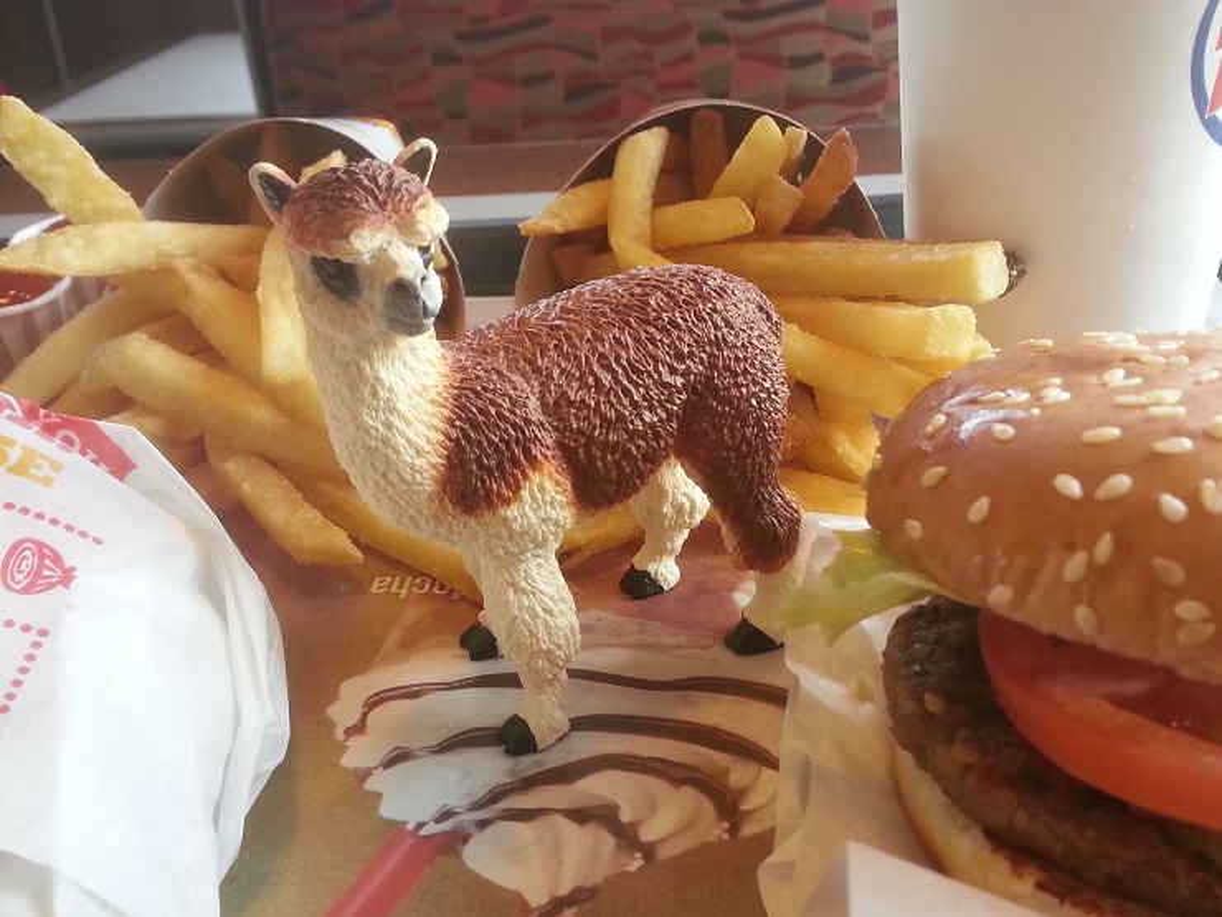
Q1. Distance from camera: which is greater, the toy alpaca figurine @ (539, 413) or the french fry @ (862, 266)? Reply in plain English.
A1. When the toy alpaca figurine @ (539, 413) and the french fry @ (862, 266) are compared by camera distance, the farther is the french fry.

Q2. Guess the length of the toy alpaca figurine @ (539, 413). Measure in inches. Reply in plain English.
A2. The estimate for the length of the toy alpaca figurine @ (539, 413) is 3.6 in.

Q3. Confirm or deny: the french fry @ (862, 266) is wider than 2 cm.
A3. nope

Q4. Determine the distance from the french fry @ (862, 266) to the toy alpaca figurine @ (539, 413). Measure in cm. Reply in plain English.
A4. In the real scene, the french fry @ (862, 266) and the toy alpaca figurine @ (539, 413) are separated by 7.3 cm, point to point.

